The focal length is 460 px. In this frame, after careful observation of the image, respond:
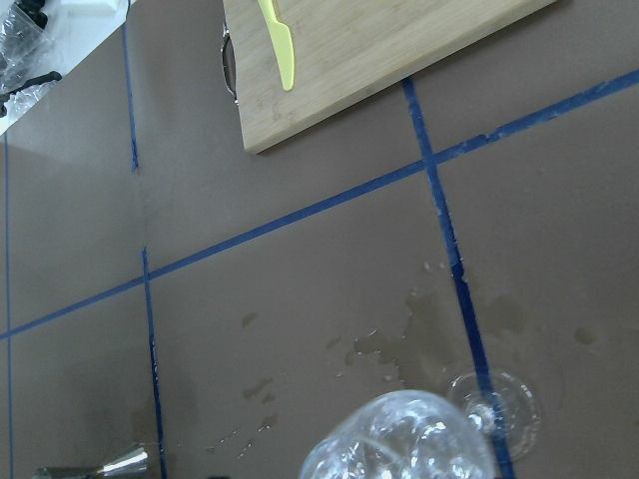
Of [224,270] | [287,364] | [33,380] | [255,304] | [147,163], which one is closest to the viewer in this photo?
[287,364]

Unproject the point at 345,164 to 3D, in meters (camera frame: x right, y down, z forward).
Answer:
(0.024, -0.072, 0.447)

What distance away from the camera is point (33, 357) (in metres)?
0.762

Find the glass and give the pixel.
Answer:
(398, 447)

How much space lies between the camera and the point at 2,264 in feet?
2.839

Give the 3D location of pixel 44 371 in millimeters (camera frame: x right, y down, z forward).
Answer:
(-442, 214, 736)

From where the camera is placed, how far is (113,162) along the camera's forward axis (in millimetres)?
681

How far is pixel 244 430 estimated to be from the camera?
0.485 meters

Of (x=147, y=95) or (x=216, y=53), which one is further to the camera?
(x=147, y=95)

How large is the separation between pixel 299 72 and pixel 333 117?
0.060m

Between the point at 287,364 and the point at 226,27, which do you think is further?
the point at 226,27

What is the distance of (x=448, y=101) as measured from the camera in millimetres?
393

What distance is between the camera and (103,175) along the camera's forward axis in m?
0.694

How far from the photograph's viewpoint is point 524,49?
36.2 cm

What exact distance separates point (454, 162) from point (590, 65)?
11.6cm

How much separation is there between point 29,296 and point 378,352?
672 mm

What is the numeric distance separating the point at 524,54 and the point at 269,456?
1.421 ft

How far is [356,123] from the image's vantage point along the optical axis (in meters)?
0.444
